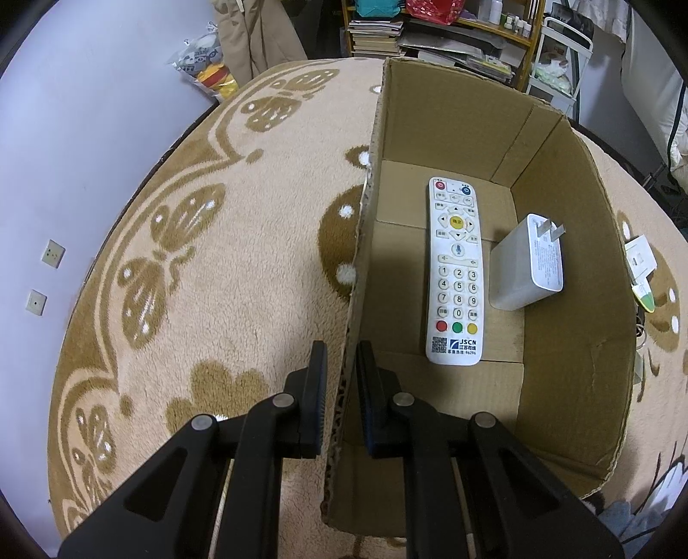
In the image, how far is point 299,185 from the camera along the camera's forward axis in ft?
0.772

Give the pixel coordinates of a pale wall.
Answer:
(86, 129)

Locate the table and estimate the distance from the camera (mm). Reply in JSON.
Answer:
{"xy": [241, 241], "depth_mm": 221}

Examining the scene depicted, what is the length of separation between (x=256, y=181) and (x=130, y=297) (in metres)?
0.188

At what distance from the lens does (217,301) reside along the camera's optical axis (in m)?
0.203

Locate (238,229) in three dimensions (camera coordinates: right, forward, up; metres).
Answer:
(-0.093, 0.226, 0.046)

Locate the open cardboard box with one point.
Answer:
(580,315)

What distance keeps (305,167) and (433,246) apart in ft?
0.488

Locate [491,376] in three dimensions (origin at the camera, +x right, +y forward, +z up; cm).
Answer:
(10.9, 16.1, -6.9)

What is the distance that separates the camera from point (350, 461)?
144 millimetres

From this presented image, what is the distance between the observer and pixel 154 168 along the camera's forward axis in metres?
0.819

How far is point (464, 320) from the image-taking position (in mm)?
161

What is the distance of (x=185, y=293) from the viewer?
0.689 feet

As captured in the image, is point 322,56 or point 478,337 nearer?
point 478,337

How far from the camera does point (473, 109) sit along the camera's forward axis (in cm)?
14.5

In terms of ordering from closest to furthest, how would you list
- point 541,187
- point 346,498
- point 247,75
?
point 346,498 < point 541,187 < point 247,75

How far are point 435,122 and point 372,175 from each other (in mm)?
125

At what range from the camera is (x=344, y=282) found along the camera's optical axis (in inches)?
7.73

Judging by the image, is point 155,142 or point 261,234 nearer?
point 261,234

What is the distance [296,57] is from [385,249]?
39.32 inches
